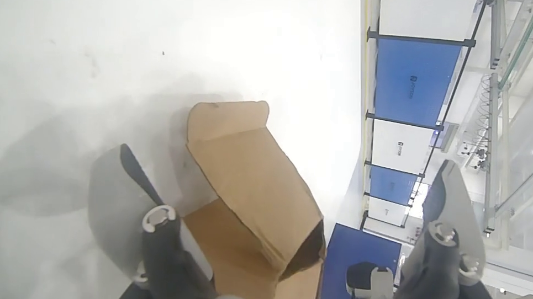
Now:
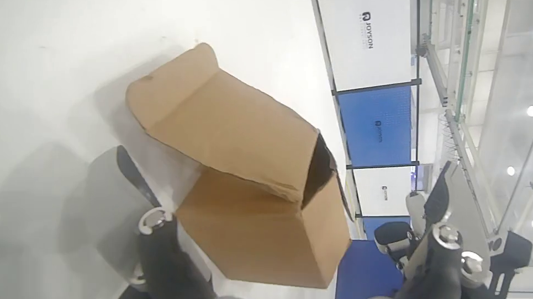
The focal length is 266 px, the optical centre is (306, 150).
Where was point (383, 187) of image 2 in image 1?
[399, 143]
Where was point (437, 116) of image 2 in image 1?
[481, 76]
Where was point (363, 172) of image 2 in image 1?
[383, 124]
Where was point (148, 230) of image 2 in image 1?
on the gripper
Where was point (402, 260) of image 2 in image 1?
out of view
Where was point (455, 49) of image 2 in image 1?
[527, 5]
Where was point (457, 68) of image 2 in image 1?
[522, 28]
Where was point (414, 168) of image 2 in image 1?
[437, 130]
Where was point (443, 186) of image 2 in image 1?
on the gripper
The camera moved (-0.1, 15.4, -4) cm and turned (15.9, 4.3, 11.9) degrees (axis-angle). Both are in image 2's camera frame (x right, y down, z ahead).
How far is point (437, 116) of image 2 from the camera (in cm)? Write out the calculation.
Match in image 1: (481, 76)
Lens distortion: small
With the camera's turn undone = (481, 76) rotated by (-15.9, -4.3, -11.9) degrees = (436, 124)
Disparity in y = 124 − 116 = 8 px, too small to triangulate
Estimated depth ≈ 609.2 cm
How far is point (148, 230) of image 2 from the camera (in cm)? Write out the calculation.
Match in image 1: it moves with the camera, so can't triangulate
Estimated depth ≈ 8.0 cm
